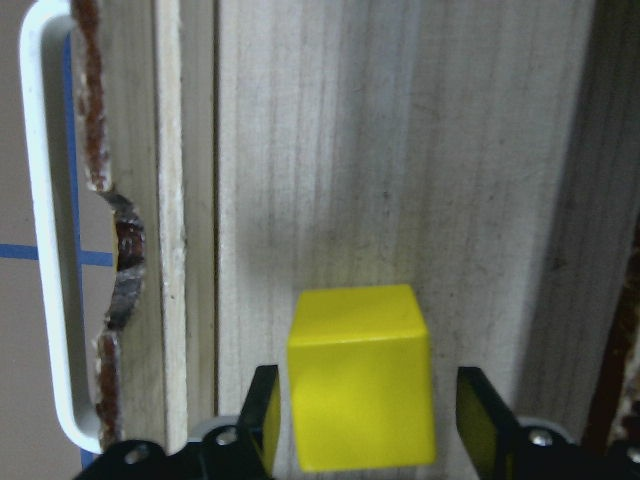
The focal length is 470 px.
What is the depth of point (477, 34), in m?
0.18
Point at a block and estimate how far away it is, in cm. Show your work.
Position in the image: (358, 354)
Endpoints: (289, 382), (430, 373)
Size in the image = √((430 - 289)² + (382 - 373)²) = 141 px
Actual size ≈ 4.9 cm
Distance = focal length × actual size / size in the image = 470 × 4.9 / 141 = 16.3 cm
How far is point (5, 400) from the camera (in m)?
0.36
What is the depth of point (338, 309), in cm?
18.3
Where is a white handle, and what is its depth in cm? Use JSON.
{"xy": [47, 22], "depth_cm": 14.4}
